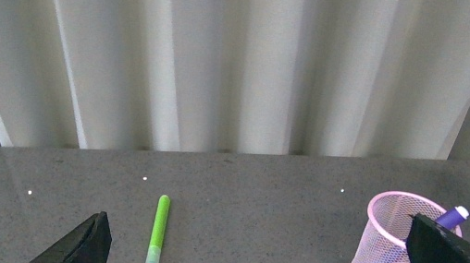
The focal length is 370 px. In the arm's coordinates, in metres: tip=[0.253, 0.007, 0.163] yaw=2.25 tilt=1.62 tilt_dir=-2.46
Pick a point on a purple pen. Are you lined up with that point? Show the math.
Purple pen: at (452, 218)
Going straight down, the gripper lands: below the picture
Gap right in the picture ≈ 0.226 m
Gap up in the picture ≈ 0.211 m
Picture right, in the arm's axes = (cos(yaw), sin(yaw)) = (cos(2.25), sin(2.25)) = (-0.628, 0.778)
Picture up, in the arm's axes = (-sin(yaw), cos(yaw)) = (-0.778, -0.628)
Move = gap right · picture right + gap up · picture up = 0.226 · (-0.628, 0.778) + 0.211 · (-0.778, -0.628) = (-0.306, 0.043) m
New position = tip + move = (0.253, 0.007) + (-0.306, 0.043) = (-0.053, 0.050) m
Length of the move = √((-0.306)² + 0.043²) = 0.309 m
Lined up (within 0.02 m)? 0.309 ≥ 0.02, so no
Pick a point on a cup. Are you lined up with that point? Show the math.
Cup: at (397, 249)
Going straight down, the gripper lands: below the picture
Gap right in the picture ≈ 0.167 m
Gap up in the picture ≈ 0.192 m
Picture right, in the arm's axes = (cos(yaw), sin(yaw)) = (cos(2.25), sin(2.25)) = (-0.628, 0.778)
Picture up, in the arm's axes = (-sin(yaw), cos(yaw)) = (-0.778, -0.628)
Move = gap right · picture right + gap up · picture up = 0.167 · (-0.628, 0.778) + 0.192 · (-0.778, -0.628) = (-0.254, 0.009) m
New position = tip + move = (0.253, 0.007) + (-0.254, 0.009) = (-0.001, 0.016) m
Length of the move = √((-0.254)² + 0.009²) = 0.254 m
Lined up (within 0.02 m)? 0.254 ≥ 0.02, so no
